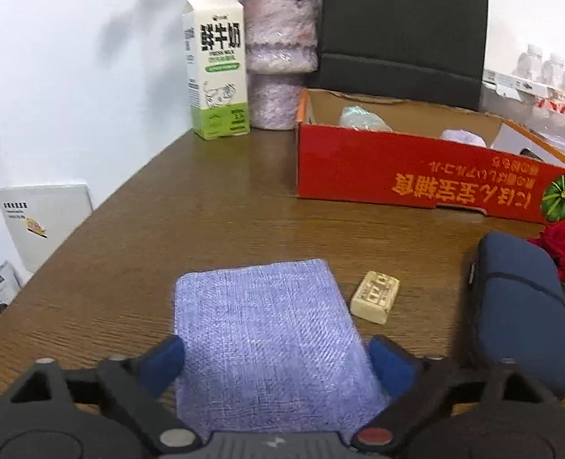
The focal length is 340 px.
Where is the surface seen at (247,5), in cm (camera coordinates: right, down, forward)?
(-4.9, -33.2, 41.6)

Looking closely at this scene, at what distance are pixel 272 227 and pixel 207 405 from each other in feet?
0.541

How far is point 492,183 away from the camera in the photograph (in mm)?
275

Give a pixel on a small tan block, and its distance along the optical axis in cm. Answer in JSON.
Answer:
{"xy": [375, 297], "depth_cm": 18.3}

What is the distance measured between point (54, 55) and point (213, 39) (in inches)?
18.92

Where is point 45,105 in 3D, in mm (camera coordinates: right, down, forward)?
(-576, -320, 637)

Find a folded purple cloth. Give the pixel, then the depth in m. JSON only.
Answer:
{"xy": [270, 340], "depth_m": 0.152}

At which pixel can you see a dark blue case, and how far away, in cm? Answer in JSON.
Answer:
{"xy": [518, 308], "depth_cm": 14.6}

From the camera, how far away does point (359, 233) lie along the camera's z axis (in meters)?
0.264

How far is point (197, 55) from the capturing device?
1.343 feet

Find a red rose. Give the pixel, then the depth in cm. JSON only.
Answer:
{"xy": [563, 249], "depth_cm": 20.1}

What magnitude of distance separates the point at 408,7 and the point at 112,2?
560 mm

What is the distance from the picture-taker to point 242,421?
11.7cm

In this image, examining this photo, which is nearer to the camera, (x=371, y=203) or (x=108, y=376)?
(x=108, y=376)

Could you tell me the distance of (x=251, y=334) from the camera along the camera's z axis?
6.08 inches

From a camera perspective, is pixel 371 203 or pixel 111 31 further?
pixel 111 31

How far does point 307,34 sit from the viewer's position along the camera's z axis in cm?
44.1

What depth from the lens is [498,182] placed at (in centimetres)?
27.3

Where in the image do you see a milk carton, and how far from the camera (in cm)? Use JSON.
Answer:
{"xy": [218, 69], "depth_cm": 43.3}

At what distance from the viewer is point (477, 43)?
389mm

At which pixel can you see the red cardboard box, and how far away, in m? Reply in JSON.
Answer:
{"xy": [414, 173], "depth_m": 0.281}

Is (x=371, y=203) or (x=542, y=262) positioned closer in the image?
(x=542, y=262)

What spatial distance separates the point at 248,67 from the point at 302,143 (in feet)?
0.843
